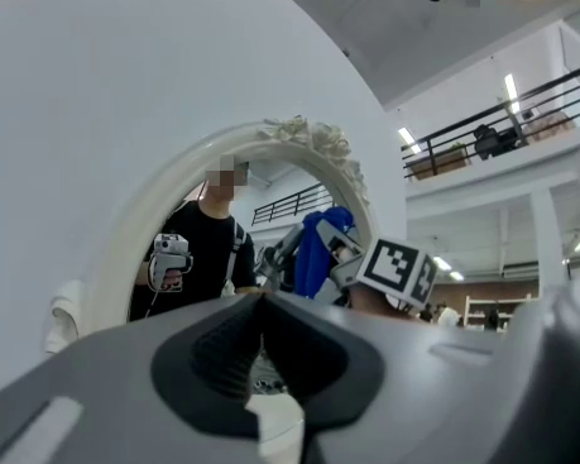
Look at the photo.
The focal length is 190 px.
<question>What's the depth of the spot at column 356, row 234 in this frame?</question>
<answer>45.4 cm</answer>
<question>Say which is more distant from the camera: the spot at column 291, row 41 or the spot at column 413, row 214.</question>
<answer>the spot at column 413, row 214</answer>
<question>Depth reading at the spot at column 332, row 70?</question>
<answer>53.5 cm</answer>
<question>From the spot at column 363, row 189, how far is the spot at column 291, row 41?</question>
<answer>51.2 cm</answer>
